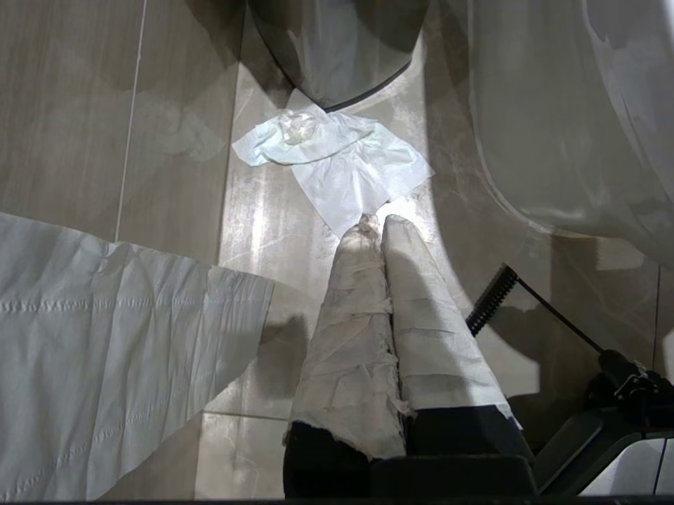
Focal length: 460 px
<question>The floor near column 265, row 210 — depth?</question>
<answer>I'd say 25.9 in.</answer>
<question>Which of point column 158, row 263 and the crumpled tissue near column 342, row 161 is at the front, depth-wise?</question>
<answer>Point column 158, row 263 sits closer.</answer>
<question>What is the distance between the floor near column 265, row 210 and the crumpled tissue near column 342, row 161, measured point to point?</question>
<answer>~5.1 in</answer>
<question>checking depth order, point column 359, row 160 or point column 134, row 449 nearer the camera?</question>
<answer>point column 134, row 449</answer>
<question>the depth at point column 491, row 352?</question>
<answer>The depth is 25.4 in.</answer>
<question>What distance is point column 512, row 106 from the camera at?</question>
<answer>22.1 in.</answer>
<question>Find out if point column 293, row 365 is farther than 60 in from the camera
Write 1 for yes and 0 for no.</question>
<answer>0</answer>
